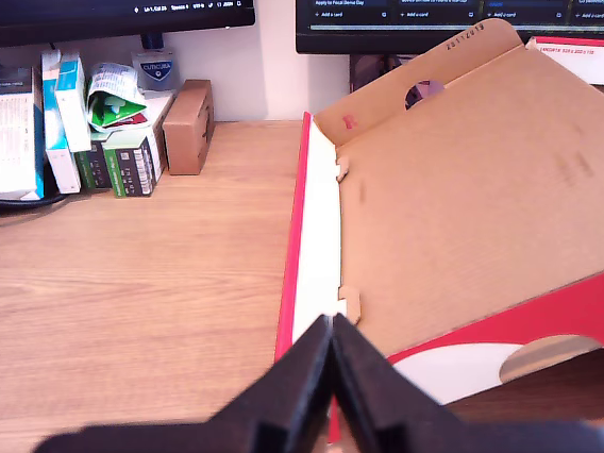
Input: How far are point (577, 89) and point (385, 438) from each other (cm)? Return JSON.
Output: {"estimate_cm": 33.3}
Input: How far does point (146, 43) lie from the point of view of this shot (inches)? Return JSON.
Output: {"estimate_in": 21.8}
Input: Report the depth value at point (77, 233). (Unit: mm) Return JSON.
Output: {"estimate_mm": 402}
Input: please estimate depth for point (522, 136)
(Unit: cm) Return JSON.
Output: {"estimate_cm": 31.7}
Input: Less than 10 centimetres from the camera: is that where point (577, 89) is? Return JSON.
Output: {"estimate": false}
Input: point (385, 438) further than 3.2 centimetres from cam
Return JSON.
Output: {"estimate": true}
